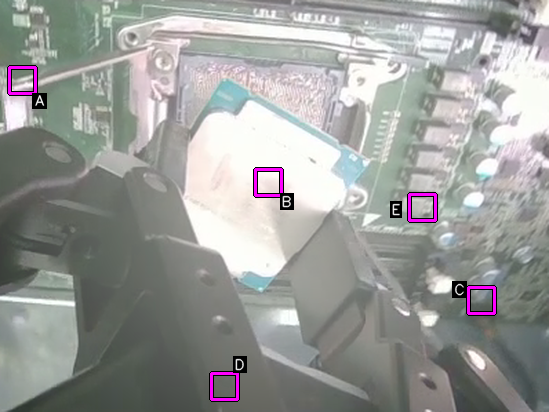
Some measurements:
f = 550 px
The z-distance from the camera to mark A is 19.2 cm.
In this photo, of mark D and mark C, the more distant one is mark C.
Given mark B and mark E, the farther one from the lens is mark E.
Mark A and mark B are 10.7 cm apart.
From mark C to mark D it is 23.0 cm.
